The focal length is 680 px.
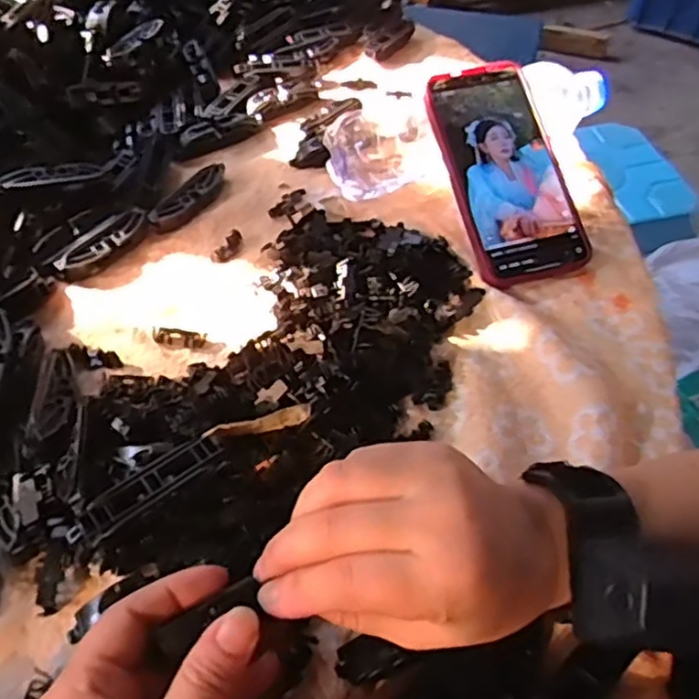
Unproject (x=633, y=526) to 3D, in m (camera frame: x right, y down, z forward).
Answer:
(0.115, 0.072, 0.276)

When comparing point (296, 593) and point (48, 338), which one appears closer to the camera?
point (296, 593)

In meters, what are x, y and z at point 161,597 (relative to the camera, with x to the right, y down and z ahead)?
(-0.072, 0.095, 0.259)

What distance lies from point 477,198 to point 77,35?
1.233ft

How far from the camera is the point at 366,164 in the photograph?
0.54 metres

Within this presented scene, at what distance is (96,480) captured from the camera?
1.126ft

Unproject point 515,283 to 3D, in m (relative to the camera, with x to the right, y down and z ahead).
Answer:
(0.112, -0.045, 0.456)

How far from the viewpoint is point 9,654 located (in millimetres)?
313

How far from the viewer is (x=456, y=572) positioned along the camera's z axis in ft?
0.74

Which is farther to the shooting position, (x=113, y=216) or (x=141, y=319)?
(x=113, y=216)

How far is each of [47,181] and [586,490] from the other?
0.41 metres

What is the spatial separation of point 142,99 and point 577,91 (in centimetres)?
36.1

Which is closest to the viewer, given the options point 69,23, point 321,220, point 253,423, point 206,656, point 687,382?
point 206,656

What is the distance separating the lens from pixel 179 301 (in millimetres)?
448

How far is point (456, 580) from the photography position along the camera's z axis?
0.23 metres

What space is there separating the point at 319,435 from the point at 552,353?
147 millimetres

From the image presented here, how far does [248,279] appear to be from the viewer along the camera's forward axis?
45.6 centimetres

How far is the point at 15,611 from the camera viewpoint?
1.064 ft

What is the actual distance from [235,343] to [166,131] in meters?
0.23

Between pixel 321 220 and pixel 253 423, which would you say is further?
pixel 321 220

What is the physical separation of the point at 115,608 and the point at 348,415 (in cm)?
15.9

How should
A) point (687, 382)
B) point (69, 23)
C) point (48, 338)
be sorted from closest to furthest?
point (48, 338) < point (69, 23) < point (687, 382)

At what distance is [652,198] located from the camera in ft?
3.47
